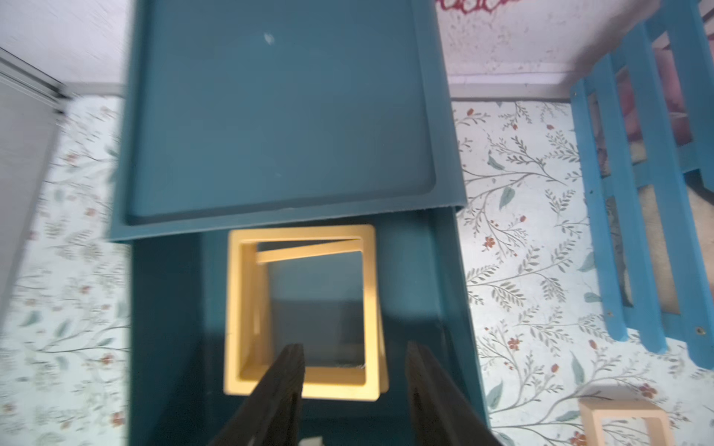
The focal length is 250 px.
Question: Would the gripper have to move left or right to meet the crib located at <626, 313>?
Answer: Right

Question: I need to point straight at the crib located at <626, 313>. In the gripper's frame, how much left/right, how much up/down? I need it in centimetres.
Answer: Right: 29.2 centimetres, down: 11.8 centimetres

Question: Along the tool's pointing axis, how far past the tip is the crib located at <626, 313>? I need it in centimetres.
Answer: 13.8 centimetres

